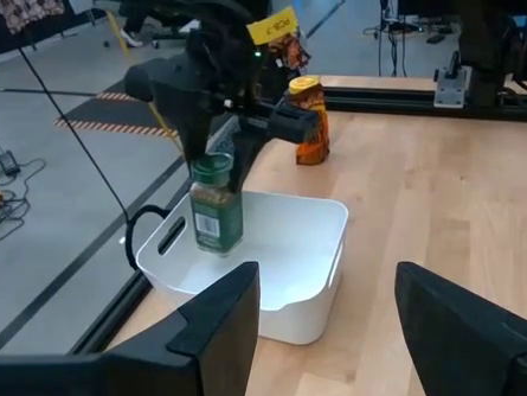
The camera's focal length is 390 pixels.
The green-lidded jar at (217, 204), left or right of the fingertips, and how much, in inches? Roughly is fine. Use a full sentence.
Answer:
The TCP must translate sideways to align with the green-lidded jar at (217, 204), by 3 in to the left.
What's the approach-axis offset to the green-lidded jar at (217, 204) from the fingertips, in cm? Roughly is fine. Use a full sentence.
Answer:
The green-lidded jar at (217, 204) lies ahead of the gripper tips, along the gripper axis, by 28 cm.
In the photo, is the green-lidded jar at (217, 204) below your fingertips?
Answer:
No.
